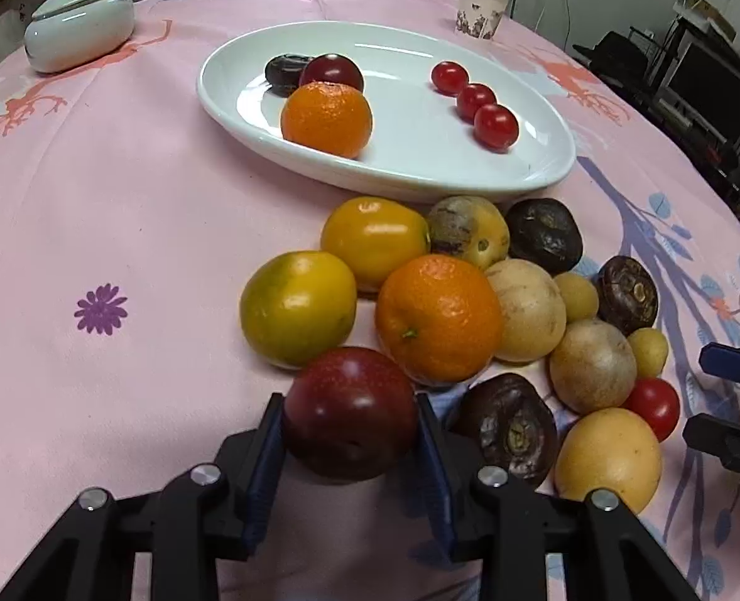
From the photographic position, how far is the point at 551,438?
0.385 ft

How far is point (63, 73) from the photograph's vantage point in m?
0.254

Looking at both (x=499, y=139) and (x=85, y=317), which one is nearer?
(x=85, y=317)

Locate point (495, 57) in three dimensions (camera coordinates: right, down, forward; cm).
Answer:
(16.0, -30.1, 39.3)

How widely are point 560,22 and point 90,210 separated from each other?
1520mm

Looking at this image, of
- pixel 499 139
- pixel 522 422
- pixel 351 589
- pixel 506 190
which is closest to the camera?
pixel 351 589

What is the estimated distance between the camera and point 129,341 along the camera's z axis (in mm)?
126

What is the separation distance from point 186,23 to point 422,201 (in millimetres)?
396

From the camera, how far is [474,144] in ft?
0.783

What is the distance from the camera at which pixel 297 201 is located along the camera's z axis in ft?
0.601

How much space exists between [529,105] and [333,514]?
0.310m

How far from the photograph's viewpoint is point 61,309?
12.5 centimetres

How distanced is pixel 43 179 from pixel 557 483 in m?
0.302

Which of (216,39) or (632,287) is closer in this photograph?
(632,287)

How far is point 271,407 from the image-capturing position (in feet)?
0.353

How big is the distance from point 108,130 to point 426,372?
0.810 ft

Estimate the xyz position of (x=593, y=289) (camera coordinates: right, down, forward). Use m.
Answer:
(0.106, -0.005, 0.161)

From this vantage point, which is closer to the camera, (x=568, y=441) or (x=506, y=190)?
(x=568, y=441)

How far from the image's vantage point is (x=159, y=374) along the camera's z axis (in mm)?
122

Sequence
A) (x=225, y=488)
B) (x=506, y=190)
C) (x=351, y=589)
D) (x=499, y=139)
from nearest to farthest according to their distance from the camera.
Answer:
(x=225, y=488) → (x=351, y=589) → (x=506, y=190) → (x=499, y=139)

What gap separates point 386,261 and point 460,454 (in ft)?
0.249

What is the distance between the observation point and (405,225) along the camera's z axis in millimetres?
144

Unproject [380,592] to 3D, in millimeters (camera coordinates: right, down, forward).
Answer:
(5, 90, 94)
